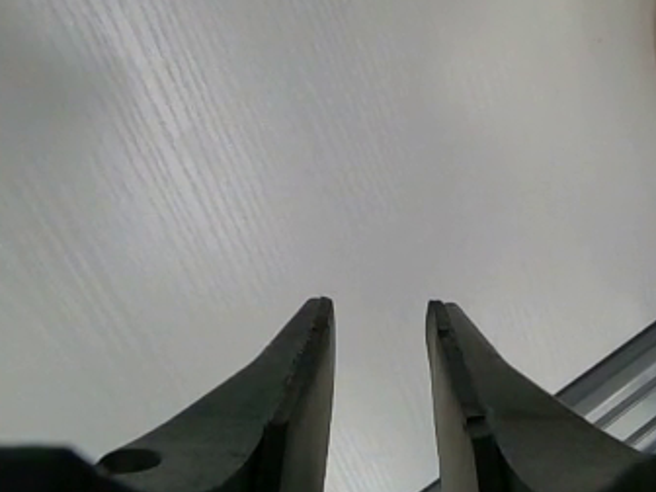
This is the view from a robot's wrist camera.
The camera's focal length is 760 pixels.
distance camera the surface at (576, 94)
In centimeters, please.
33 cm.
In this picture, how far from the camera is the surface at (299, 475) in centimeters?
9 cm.
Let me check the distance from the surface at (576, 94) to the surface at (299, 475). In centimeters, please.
28 cm.
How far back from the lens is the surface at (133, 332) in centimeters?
28 cm.
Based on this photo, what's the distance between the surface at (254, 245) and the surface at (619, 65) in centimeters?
19 cm.
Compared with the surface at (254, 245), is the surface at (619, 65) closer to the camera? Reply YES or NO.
NO.
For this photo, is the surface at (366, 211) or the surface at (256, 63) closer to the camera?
The surface at (256, 63).
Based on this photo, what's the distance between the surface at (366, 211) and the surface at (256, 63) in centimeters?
8 cm.
